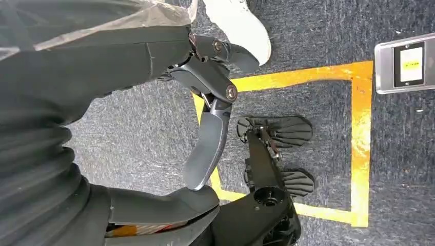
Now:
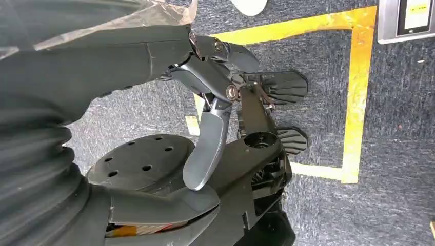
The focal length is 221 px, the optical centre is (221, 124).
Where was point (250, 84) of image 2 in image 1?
[256, 128]
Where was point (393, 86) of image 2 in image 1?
[395, 133]
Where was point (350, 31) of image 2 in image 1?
[350, 81]
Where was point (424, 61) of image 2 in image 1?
[423, 110]
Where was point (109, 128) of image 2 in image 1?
[116, 164]
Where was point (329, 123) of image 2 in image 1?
[334, 166]
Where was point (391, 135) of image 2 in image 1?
[398, 180]
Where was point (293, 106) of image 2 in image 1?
[299, 149]
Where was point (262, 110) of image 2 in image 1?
[269, 159]
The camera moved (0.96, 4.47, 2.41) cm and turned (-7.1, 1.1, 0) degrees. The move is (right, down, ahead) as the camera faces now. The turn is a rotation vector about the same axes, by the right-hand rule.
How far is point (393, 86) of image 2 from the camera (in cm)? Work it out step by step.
Match in image 1: (395, 133)
Lens distortion: small
With the camera's turn undone = (395, 133) rotated by (7.1, -1.1, 0) degrees = (389, 106)
Disparity in y = 106 - 86 = 20 px
Pixels from centre = 106 - 124 = -18 px
Depth = (focal length * move down - pixels from centre * move ahead) / disparity = (221 * 4.47 - (-18) * 2.41) / 20 = (987.87 - (-43.38)) / 20 = 1031.25 / 20 = 51.6 cm
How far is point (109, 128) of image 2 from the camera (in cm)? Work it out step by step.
Match in image 1: (116, 164)
Lens distortion: small
With the camera's turn undone = (116, 164) rotated by (7.1, -1.1, 0) degrees = (112, 136)
Disparity in y = 136 - 128 = 8 px, too small to triangulate
Depth by eye ~ 115.1 cm
